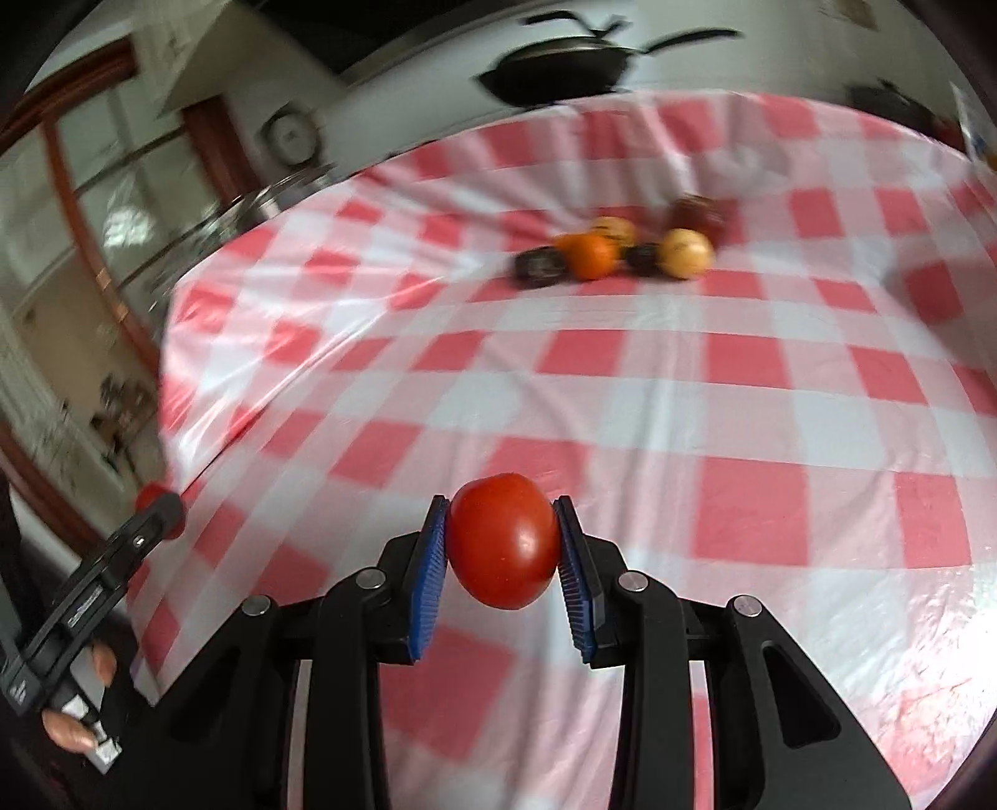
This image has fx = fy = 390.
Set the gripper width for the red tomato at (503,535): how wide is it in cm? around 3.2 cm
